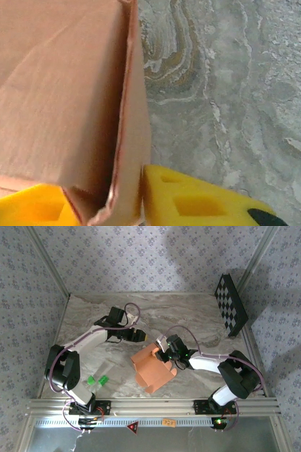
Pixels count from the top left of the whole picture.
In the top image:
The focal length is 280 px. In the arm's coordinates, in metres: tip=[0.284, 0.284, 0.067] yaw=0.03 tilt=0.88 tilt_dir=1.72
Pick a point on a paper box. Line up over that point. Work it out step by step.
Paper box: at (7, 66)
Spot straight below the gripper: (119, 180)
Gap right in the picture ≈ -0.014 m
Gap up in the picture ≈ 0.016 m
Picture right, in the arm's axes = (cos(yaw), sin(yaw)) = (cos(0.03), sin(0.03)) = (1.000, 0.030)
Picture up, in the arm's axes = (-sin(yaw), cos(yaw)) = (-0.030, 1.000)
Move = gap right · picture right + gap up · picture up = -0.014 · (1.000, 0.030) + 0.016 · (-0.030, 1.000) = (-0.014, 0.016) m
New position = tip + move = (0.284, 0.284) + (-0.014, 0.016) = (0.270, 0.300) m
Length of the move = √((-0.014)² + 0.016²) = 0.021 m
Lined up before the move (within 0.02 m)? 0.021 ≥ 0.02, so no
